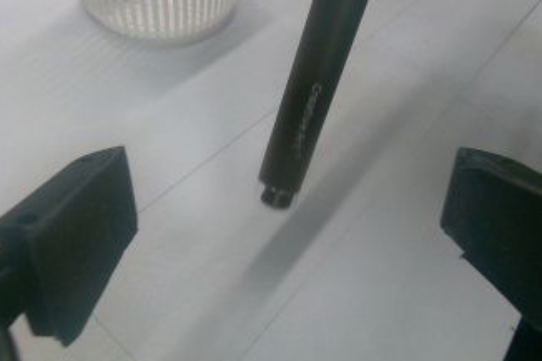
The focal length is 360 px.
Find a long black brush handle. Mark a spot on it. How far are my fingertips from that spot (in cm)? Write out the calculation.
Where the fingertips would meet: pixel (282, 184), depth ≈ 10.8 cm
Long black brush handle: pixel (305, 107), depth ≈ 13.9 cm
Ahead = object depth - fingertip depth = 13.9 - 10.8 = 3.1 cm
Right of the fingertips ≈ 1.0 cm
Down from the fingertips ≈ -3.1 cm
Straight-line distance = sqrt(ahead^2 + right^2 + down^2) = sqrt(3.1^2 + 1.0^2 + (-3.1)^2) = 4.5 cm
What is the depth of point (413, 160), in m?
0.257
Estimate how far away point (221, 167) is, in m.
0.225
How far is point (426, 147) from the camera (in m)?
0.265
